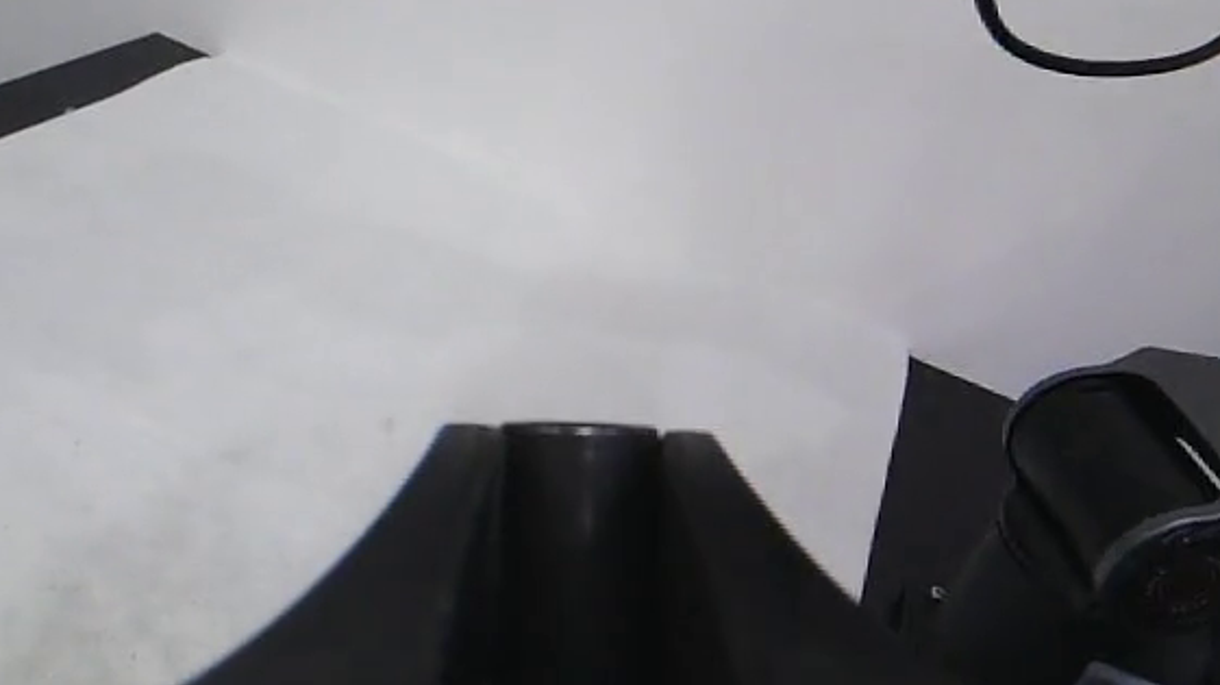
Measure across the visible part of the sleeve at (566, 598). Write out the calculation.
True size ≈ 1.6 cm
Edge pixels: (500, 598), (658, 600)
Size in the image = sqrt((658 - 500)^2 + (600 - 598)^2) = 158 px
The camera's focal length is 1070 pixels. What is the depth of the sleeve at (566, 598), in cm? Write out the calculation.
Distance = focal length * true size / size in the image = 1070 * 1.6 / 158 = 10.8 cm
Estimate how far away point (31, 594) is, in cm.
42.8
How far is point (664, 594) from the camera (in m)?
0.105
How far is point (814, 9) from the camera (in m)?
0.689
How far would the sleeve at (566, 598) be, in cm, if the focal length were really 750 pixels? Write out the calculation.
Distance = focal length * true size / size in the image = 750 * 1.6 / 158 = 7.6 cm
